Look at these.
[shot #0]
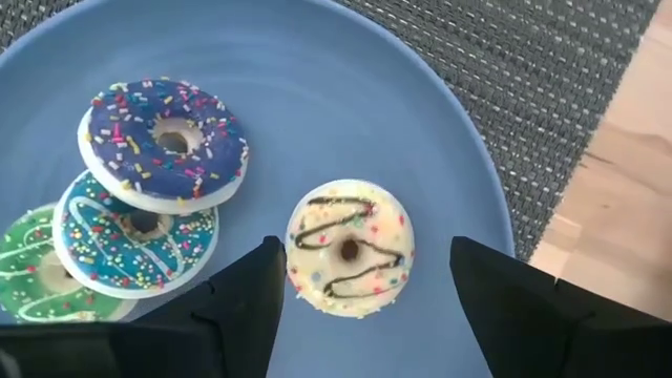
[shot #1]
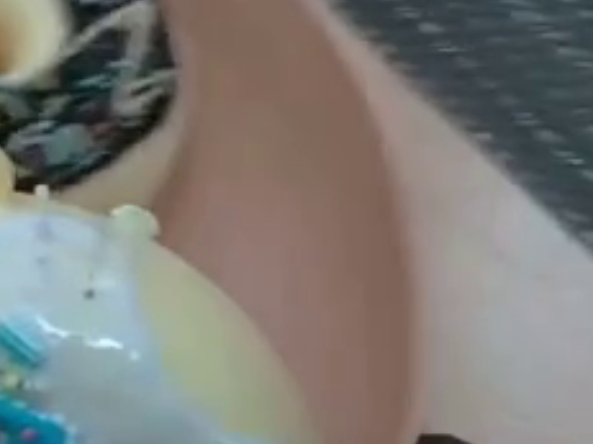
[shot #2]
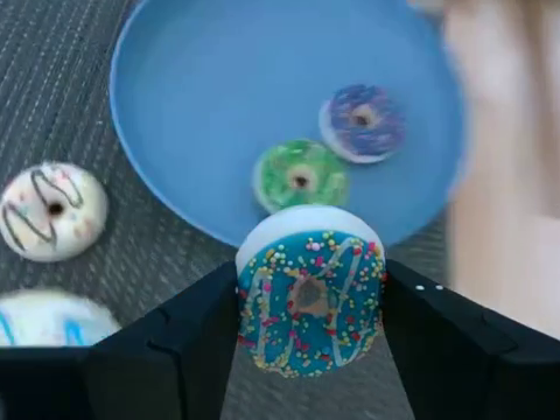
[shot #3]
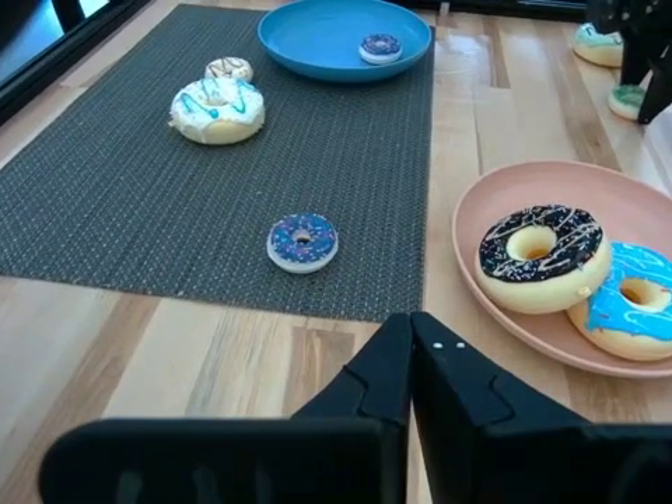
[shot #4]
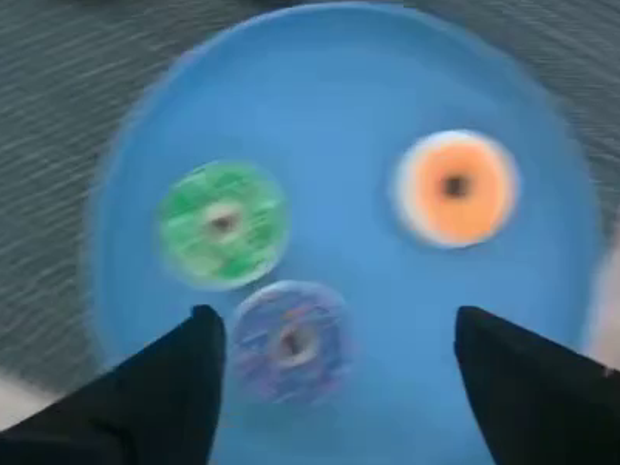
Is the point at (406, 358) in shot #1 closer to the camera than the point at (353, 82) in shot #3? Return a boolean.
true
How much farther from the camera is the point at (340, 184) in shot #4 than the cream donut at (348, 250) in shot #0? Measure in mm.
106
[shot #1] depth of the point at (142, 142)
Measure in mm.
131
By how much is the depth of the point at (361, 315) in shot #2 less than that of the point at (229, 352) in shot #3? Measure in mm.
182
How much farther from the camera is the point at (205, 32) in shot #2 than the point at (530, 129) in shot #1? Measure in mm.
72
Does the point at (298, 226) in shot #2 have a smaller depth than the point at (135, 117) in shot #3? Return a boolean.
true
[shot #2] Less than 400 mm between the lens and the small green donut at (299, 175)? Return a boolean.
true
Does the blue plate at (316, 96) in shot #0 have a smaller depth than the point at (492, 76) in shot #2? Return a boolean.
true
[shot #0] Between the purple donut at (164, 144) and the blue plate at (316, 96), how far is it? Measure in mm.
57
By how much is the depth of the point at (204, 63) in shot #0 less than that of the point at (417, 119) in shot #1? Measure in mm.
38
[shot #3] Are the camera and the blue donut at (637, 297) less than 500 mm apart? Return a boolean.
true
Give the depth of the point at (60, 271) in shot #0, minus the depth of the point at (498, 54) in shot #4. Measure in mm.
-113
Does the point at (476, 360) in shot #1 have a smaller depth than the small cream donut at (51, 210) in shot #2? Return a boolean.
true
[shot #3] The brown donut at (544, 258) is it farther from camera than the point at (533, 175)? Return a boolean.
false
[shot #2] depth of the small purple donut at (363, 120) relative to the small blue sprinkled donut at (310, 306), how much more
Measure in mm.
119
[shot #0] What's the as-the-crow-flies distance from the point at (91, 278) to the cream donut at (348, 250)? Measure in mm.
81
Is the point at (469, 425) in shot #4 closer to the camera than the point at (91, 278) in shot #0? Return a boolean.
false
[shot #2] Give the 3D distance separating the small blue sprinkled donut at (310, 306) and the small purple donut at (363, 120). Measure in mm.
145
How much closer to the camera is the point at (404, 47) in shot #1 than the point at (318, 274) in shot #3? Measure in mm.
150
